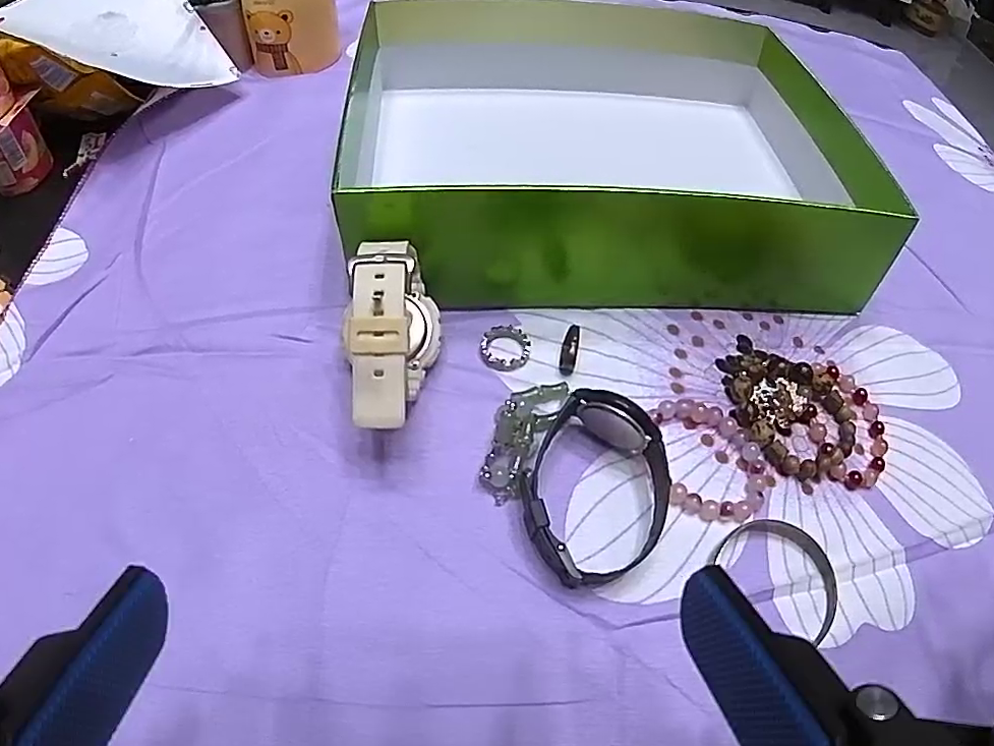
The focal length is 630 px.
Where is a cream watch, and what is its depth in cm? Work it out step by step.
Pixel: (390, 327)
Edge pixels: (391, 241), (391, 428)
Apparent size = 428 - 241 = 187 px
True size ~ 7.0 cm
Distance from the camera = focal length * true size / apparent size = 630 * 7.0 / 187 = 23.6 cm
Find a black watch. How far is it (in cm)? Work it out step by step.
Pixel: (610, 418)
Edge pixels: (581, 389), (609, 582)
Apparent size = sqrt((609 - 581)**2 + (582 - 389)**2) = 195 px
True size ~ 7.4 cm
Distance from the camera = focal length * true size / apparent size = 630 * 7.4 / 195 = 23.9 cm
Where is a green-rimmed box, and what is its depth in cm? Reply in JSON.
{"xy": [553, 152], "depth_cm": 35.5}
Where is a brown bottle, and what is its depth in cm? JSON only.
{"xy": [288, 0], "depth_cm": 37.5}
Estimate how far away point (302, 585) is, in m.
0.224
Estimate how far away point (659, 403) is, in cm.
25.5
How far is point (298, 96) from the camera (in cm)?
40.6
